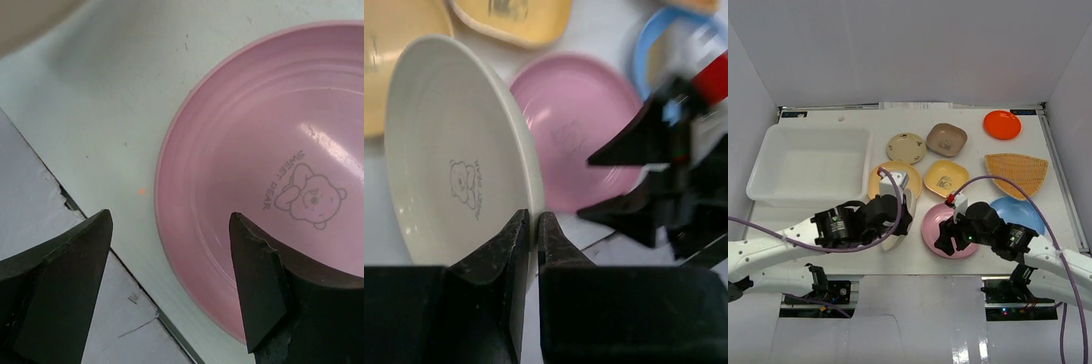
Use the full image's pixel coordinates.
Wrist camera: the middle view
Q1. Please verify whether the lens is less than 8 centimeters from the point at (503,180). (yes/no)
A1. no

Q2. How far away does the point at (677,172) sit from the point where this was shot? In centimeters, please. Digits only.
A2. 19.2

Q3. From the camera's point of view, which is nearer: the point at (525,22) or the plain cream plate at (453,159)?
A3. plain cream plate at (453,159)

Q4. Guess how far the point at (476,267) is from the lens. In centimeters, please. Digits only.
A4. 7.8

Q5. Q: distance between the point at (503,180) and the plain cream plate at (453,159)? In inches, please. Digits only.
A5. 2.3

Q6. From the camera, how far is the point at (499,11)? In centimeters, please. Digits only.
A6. 36.4

